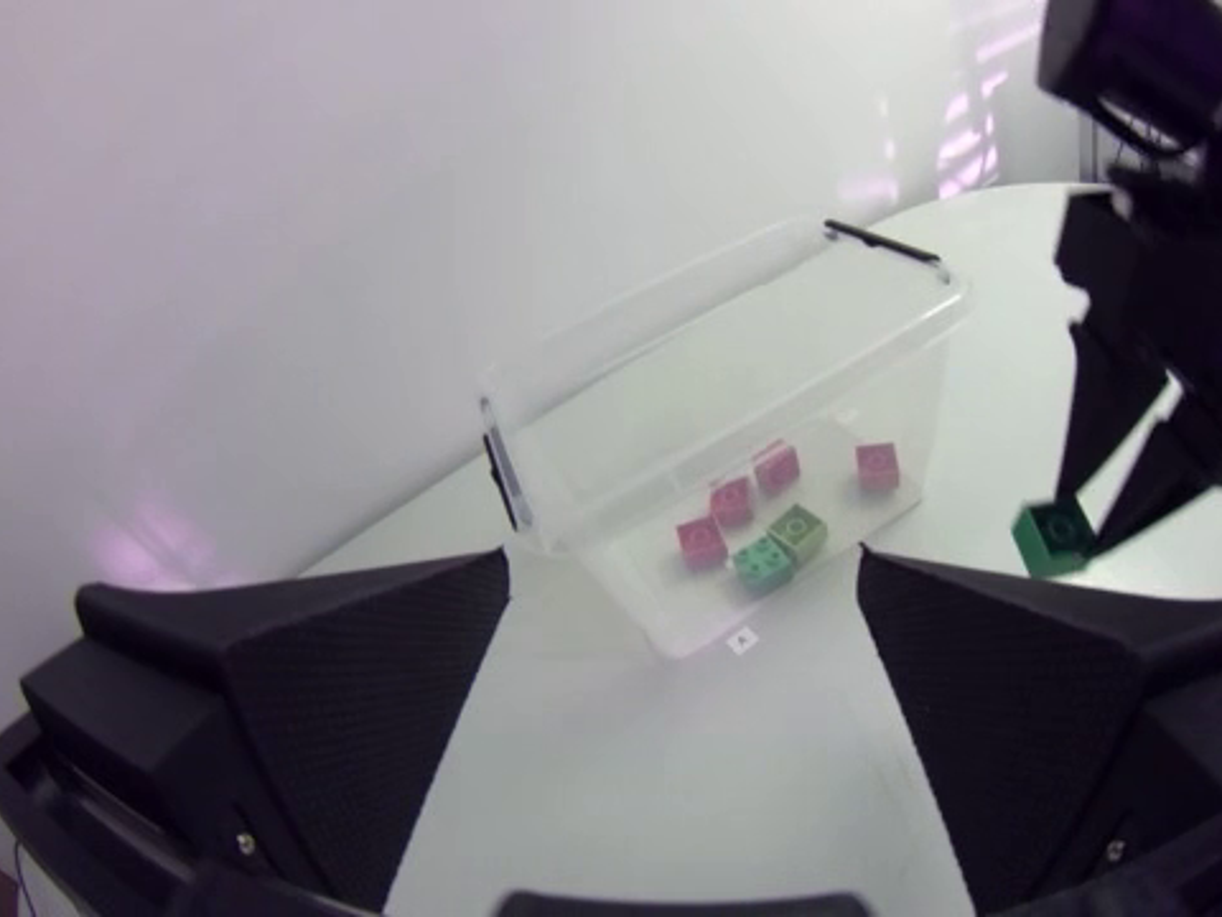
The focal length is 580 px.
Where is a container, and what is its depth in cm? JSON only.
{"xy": [770, 352], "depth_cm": 46.9}
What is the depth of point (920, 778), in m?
0.258
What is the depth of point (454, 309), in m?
0.554
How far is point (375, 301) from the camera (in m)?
0.503
